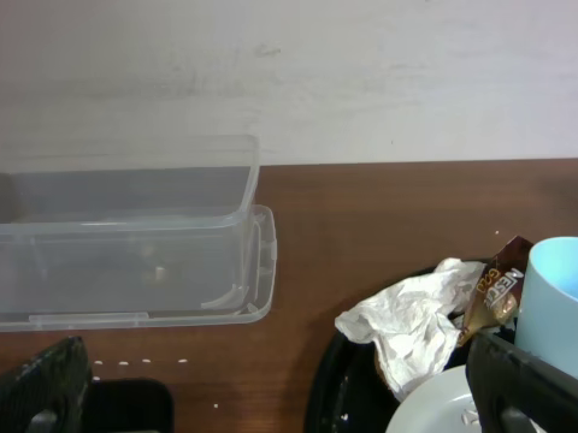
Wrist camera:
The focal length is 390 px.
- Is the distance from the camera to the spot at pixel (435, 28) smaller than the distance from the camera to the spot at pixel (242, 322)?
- no
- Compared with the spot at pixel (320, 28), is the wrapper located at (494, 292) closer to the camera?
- yes
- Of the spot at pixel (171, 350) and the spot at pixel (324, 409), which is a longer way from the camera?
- the spot at pixel (171, 350)
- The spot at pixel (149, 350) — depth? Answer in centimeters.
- 31.0 cm
